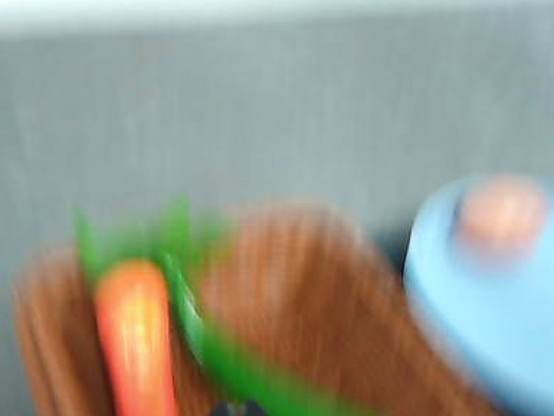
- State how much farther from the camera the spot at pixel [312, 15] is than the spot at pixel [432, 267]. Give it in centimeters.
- 34.7 cm
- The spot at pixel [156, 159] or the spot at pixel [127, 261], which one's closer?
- the spot at pixel [127, 261]
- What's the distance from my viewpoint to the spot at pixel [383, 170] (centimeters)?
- 59.6 cm
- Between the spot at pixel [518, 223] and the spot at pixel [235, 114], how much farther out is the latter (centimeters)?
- 14.3 cm
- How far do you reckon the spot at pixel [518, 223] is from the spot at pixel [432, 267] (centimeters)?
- 7.3 cm
